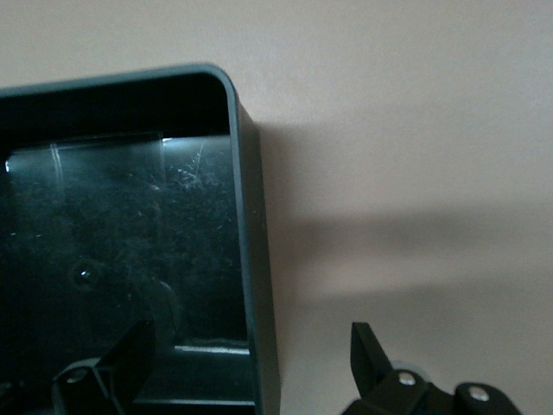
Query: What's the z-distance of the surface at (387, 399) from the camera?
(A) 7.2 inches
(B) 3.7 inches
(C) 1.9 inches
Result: (B) 3.7 inches
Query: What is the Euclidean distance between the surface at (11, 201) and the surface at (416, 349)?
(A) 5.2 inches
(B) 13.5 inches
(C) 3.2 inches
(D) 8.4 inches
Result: (B) 13.5 inches
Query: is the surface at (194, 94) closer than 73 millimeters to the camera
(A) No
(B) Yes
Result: (A) No
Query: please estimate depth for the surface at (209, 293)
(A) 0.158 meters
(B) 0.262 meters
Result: (B) 0.262 meters
